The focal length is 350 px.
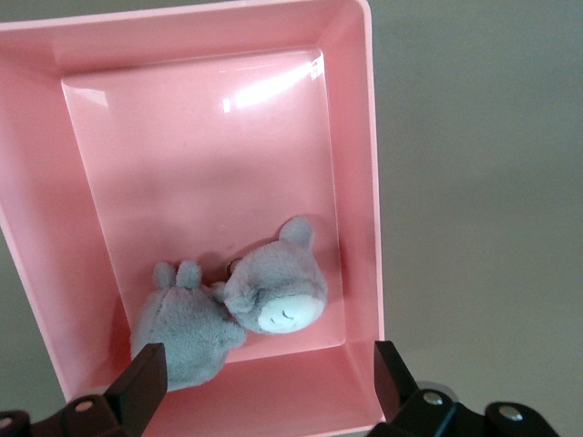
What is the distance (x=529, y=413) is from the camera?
0.093m

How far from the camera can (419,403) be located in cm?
10.2

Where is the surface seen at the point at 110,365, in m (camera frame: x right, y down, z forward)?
(-0.165, 0.132, 0.315)

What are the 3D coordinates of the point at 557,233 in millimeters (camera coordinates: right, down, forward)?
(275, 14, 363)

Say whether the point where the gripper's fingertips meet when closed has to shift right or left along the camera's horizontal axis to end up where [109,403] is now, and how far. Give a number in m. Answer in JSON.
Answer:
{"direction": "left", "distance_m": 0.048}

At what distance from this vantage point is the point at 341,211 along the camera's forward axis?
322 mm

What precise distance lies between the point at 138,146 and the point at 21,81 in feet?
0.286

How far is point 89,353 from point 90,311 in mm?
34

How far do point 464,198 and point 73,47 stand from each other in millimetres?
343

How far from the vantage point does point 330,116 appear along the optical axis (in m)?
0.307

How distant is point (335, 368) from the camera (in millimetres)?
354

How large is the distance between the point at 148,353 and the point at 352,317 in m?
0.233

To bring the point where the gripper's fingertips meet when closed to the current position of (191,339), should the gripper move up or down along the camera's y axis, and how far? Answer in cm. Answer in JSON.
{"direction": "down", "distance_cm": 4.0}

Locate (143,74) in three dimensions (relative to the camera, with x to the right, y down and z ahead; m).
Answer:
(-0.122, -0.119, 0.285)

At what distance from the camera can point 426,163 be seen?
329mm

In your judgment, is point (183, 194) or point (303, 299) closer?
point (303, 299)

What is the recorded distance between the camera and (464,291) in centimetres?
37.4

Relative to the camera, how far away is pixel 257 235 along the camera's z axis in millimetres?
336

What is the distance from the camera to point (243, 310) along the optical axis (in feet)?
0.898

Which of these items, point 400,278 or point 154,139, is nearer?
point 154,139

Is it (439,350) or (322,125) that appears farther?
(439,350)

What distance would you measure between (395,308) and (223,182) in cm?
22.0

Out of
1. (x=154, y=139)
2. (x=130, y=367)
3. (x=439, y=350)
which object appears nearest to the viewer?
(x=130, y=367)

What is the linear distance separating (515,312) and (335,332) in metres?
0.202

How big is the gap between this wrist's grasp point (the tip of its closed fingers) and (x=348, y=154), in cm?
16.6

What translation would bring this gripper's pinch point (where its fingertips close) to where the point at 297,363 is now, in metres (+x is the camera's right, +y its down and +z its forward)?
(0.015, 0.090, 0.201)

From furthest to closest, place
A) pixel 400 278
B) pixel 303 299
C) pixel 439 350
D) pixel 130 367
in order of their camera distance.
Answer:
pixel 439 350 → pixel 400 278 → pixel 303 299 → pixel 130 367
